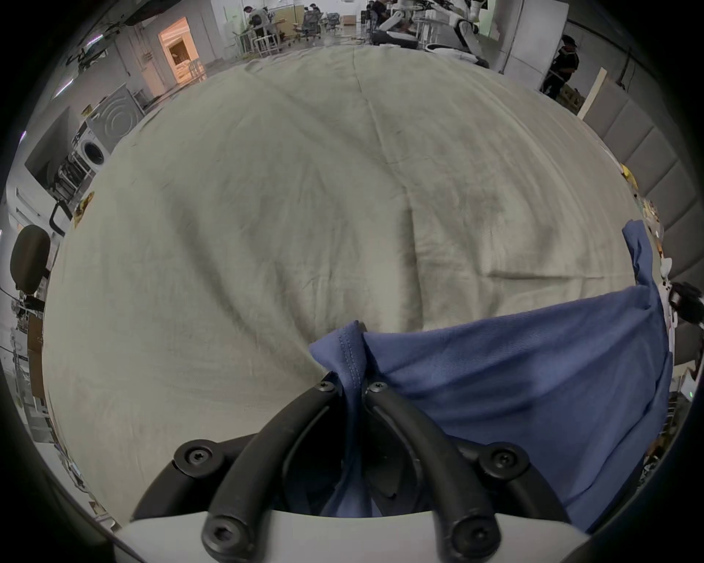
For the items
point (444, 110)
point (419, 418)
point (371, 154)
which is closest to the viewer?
point (419, 418)

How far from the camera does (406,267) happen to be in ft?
0.348

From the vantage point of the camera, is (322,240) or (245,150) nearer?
(322,240)

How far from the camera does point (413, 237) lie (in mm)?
111

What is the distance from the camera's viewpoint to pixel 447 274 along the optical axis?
108 mm

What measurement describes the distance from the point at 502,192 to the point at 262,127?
22.3 cm

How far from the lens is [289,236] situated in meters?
0.112

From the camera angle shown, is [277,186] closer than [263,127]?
Yes

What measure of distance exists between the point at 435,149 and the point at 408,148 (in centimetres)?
2.4

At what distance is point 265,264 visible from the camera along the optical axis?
0.107 metres

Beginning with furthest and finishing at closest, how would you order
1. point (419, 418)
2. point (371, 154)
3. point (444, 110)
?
point (444, 110)
point (371, 154)
point (419, 418)

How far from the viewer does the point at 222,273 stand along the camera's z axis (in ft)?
0.347

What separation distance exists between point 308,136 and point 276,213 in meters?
0.084

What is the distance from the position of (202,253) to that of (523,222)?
0.225m

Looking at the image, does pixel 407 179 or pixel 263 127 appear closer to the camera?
pixel 407 179

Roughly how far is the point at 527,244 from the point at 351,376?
142 mm

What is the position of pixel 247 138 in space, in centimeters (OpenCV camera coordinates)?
(-9.8, -13.5, 14.9)

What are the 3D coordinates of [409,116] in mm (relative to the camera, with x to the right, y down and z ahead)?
(55, -162, 158)

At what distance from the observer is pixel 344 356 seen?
0.088 meters

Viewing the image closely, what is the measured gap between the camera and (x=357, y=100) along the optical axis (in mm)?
169

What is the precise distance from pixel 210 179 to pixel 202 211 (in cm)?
3.6

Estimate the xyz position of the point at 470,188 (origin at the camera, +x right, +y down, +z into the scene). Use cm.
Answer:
(8.5, -6.8, 12.5)

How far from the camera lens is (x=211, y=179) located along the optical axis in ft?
0.437
